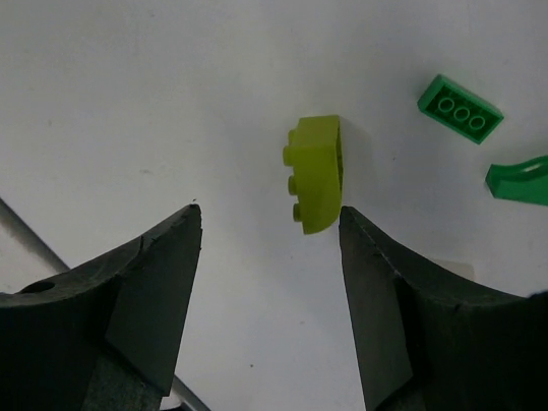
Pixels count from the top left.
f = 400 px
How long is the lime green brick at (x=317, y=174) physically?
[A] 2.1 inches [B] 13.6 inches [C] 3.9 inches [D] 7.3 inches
A
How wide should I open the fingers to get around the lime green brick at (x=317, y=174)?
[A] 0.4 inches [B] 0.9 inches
B
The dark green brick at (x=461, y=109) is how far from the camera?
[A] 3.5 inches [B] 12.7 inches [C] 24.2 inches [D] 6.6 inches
D
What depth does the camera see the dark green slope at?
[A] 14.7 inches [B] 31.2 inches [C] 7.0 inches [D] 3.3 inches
C
